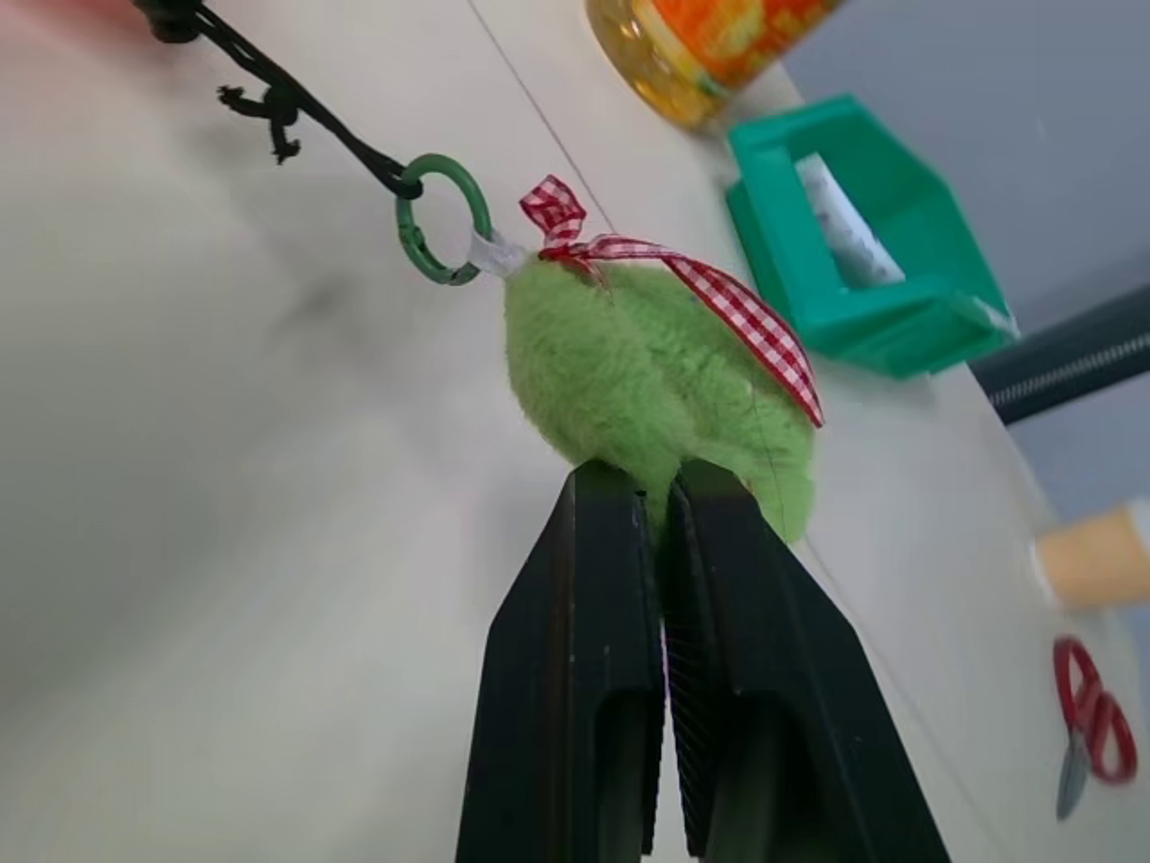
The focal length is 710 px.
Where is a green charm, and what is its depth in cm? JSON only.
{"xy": [656, 387], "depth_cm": 9.9}
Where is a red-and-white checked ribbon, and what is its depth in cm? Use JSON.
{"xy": [692, 288], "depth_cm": 11.8}
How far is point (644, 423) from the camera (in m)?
0.092
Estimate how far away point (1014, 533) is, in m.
0.491
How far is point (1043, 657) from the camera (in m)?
0.428
